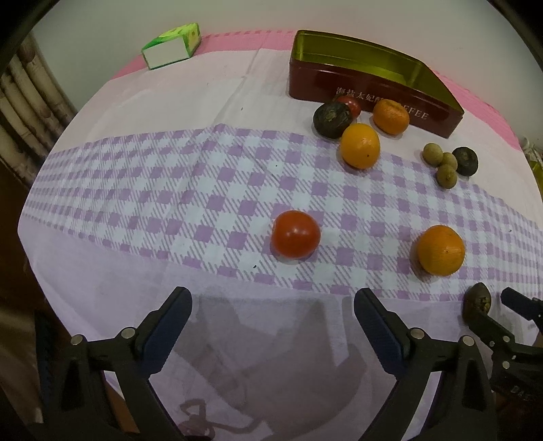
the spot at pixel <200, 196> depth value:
15.9 cm
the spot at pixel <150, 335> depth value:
6.1 cm
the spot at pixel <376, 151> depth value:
14.6 cm
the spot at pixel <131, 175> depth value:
17.1 cm
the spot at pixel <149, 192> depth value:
16.2 cm
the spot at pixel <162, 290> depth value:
13.2 cm
